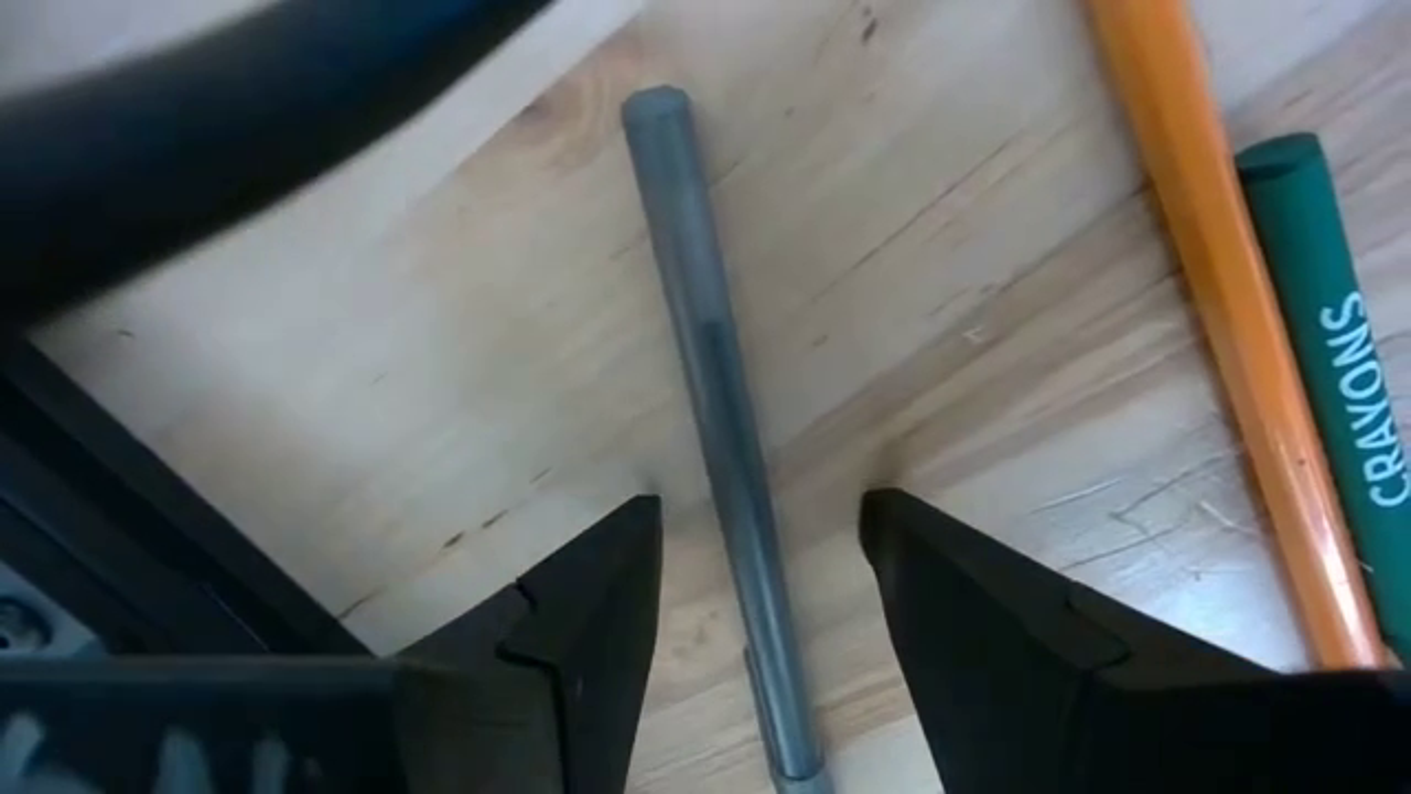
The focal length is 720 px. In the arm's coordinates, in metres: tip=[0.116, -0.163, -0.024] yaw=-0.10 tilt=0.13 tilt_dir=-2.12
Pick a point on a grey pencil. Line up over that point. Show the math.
Grey pencil: pixel (708, 398)
Where the gripper would land: (776, 528)
Offset right in the image ≈ -0.010 m
Offset up in the image ≈ 0.025 m
Image right, in the arm's axes = (cos(yaw), sin(yaw)) = (cos(-0.10), sin(-0.10)) = (0.995, -0.100)
Image up, in the arm's axes = (-sin(yaw), cos(yaw)) = (0.100, 0.995)
Move = offset right × image right + offset up × image up = -0.010 × (0.995, -0.100) + 0.025 × (0.100, 0.995) = (-0.007, 0.026) m
New position = tip + move = (0.116, -0.163) + (-0.007, 0.026) = (0.109, -0.137) m
Distance to move = √((-0.007)² + 0.026²) = 0.027 m
Lined up to begin with (within 0.02 m)? 0.027 ≥ 0.02, so no
